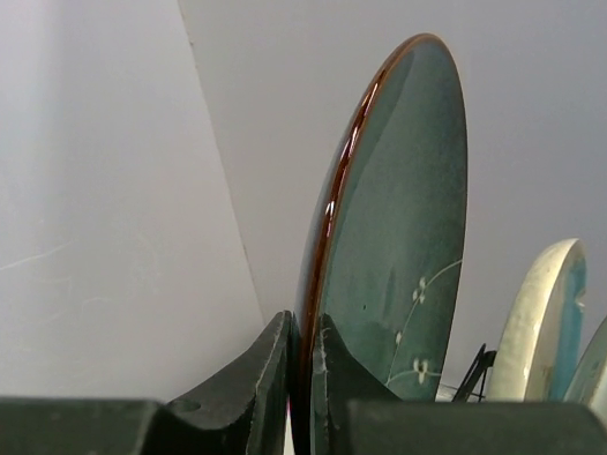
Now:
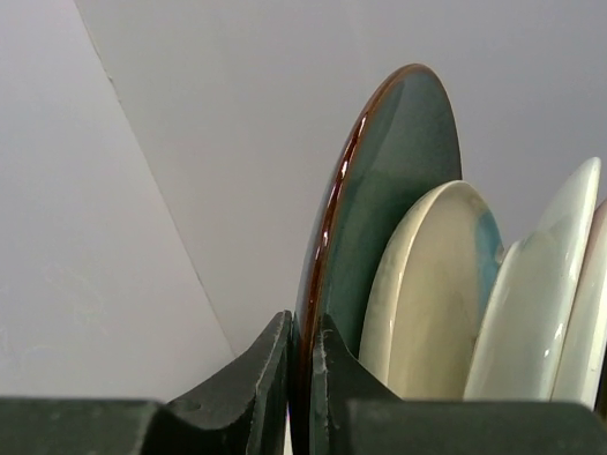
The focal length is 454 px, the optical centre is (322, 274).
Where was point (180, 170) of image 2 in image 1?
[246, 143]
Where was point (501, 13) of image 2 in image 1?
out of view
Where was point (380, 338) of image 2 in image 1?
[514, 388]
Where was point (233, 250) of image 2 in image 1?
[285, 228]
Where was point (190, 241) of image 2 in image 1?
[243, 213]
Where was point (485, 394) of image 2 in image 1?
hidden
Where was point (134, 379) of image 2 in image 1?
[175, 338]
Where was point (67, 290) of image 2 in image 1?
[127, 248]
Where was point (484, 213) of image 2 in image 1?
[582, 262]
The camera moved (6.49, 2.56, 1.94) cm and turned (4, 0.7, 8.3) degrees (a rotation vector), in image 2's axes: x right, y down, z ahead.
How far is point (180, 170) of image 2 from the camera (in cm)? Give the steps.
Same point in image 1: (246, 143)
Lens distortion: small
With the camera's turn undone = (246, 143) rotated by (-4, -0.7, -8.3) degrees = (226, 189)
Parallax in x = 226 - 180 = 46 px
Pixels from centre = 226 - 322 = -96 px
Depth = (focal length * move right - pixels from centre * move ahead) / parallax = (454 * 6.49 - (-96) * 1.94) / 46 = (2946.46 - (-186.24)) / 46 = 3132.7 / 46 = 68.1 cm
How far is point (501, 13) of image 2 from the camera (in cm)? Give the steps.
Same point in image 1: out of view, so can't triangulate
Depth ~ 39.8 cm
